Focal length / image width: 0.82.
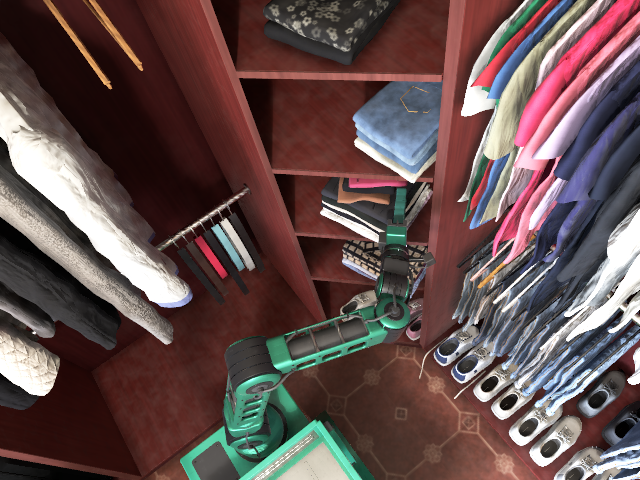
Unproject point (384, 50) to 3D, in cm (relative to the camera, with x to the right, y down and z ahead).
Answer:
(12.8, -37.7, 104.4)

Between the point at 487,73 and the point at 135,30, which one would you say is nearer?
the point at 487,73

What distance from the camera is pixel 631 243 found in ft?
2.814

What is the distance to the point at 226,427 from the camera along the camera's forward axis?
1.472m

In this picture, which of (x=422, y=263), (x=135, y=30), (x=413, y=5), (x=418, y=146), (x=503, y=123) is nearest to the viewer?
(x=503, y=123)

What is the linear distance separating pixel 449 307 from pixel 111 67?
1.531 metres

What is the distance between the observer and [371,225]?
1.511 metres

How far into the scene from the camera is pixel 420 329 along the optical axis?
2.403m

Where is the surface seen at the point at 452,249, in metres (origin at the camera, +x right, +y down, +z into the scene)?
(0.420, 0.030, 1.664)

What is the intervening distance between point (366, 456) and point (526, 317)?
104.5 centimetres

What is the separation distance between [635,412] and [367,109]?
1745 mm

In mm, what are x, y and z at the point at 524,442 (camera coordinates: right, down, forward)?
(833, 825, 2138)

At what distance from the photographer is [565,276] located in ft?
3.676

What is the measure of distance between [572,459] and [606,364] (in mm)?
786

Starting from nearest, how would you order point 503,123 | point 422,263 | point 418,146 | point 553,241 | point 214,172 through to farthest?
point 503,123, point 418,146, point 553,241, point 422,263, point 214,172

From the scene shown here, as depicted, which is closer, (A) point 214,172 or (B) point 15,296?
(B) point 15,296

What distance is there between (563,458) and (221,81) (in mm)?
1986

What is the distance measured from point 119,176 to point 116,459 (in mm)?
1199

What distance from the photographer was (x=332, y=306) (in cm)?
259.1

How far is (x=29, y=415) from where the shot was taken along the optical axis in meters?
1.778

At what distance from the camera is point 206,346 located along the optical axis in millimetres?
2581

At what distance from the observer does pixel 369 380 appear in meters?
2.477
